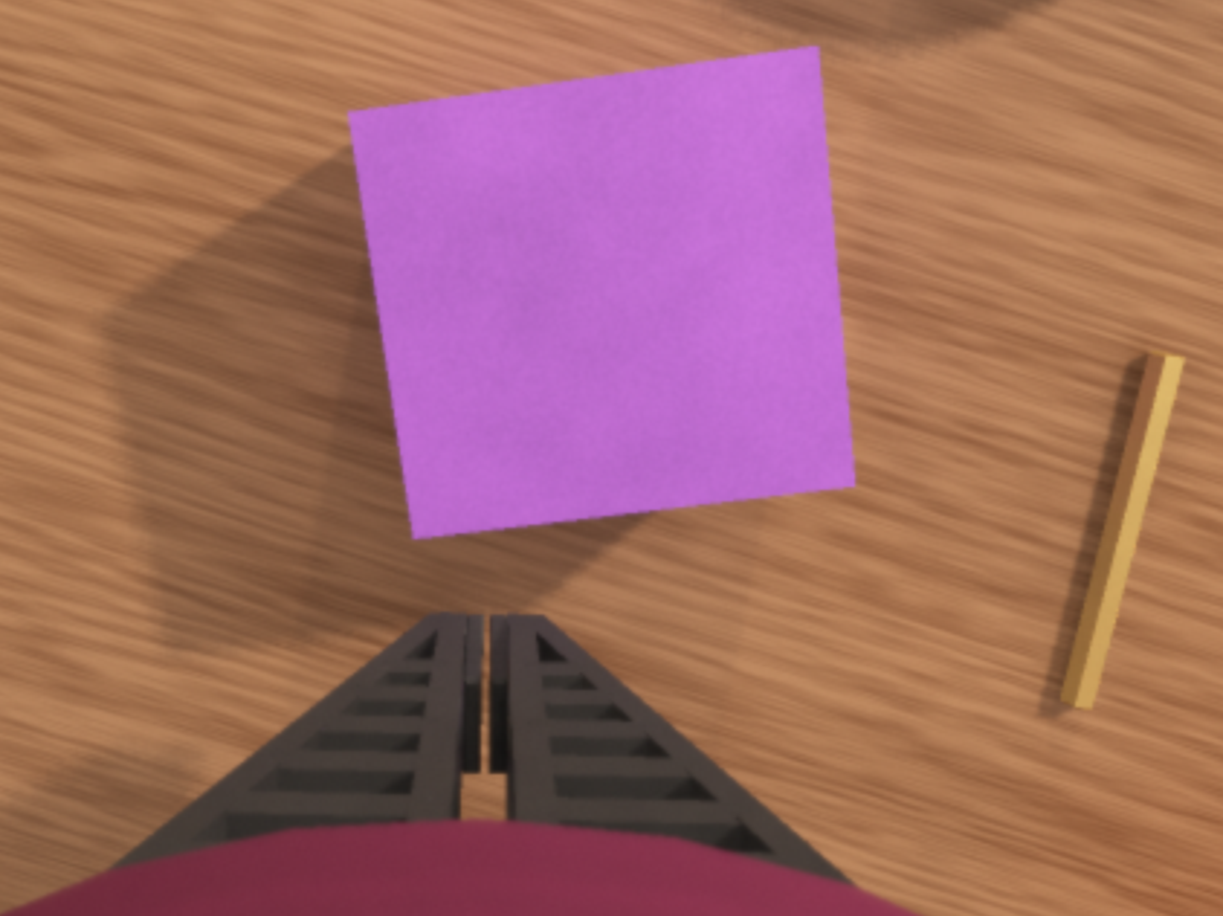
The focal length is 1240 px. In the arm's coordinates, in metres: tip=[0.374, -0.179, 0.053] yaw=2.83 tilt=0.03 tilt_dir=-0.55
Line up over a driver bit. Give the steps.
Driver bit: pixel (1123, 529)
Going straight down, the gripper lands at: (497, 516)
Error right in the image ~ 0.098 m
Error up in the image ~ 0.003 m
Image right, in the arm's axes = (cos(yaw), sin(yaw)) = (cos(2.83), sin(2.83)) = (-0.952, 0.307)
Image up, in the arm's axes = (-sin(yaw), cos(yaw)) = (-0.307, -0.952)
Move = error right * image right + error up * image up = 0.098 * (-0.952, 0.307) + 0.003 * (-0.307, -0.952) = (-0.094, 0.027) m
New position = tip + move = (0.374, -0.179) + (-0.094, 0.027) = (0.280, -0.152) m
Distance to move = sqrt((-0.094)**2 + 0.027**2) = 0.098 m
Already lined up (within 0.02 m)? 0.098 >= 0.02, so no
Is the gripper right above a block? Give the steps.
Block: pixel (610, 294)
Going straight down, the gripper lands at: (497, 516)
Error right in the image ~ 0.014 m
Error up in the image ~ 0.042 m
Image right, in the arm's axes = (cos(yaw), sin(yaw)) = (cos(2.83), sin(2.83)) = (-0.952, 0.307)
Image up, in the arm's axes = (-sin(yaw), cos(yaw)) = (-0.307, -0.952)
Move = error right * image right + error up * image up = 0.014 * (-0.952, 0.307) + 0.042 * (-0.307, -0.952) = (-0.026, -0.036) m
New position = tip + move = (0.374, -0.179) + (-0.026, -0.036) = (0.348, -0.215) m
Distance to move = sqrt((-0.026)**2 + (-0.036)**2) = 0.044 m
Lined up (within 0.02 m)? 0.044 >= 0.02, so no
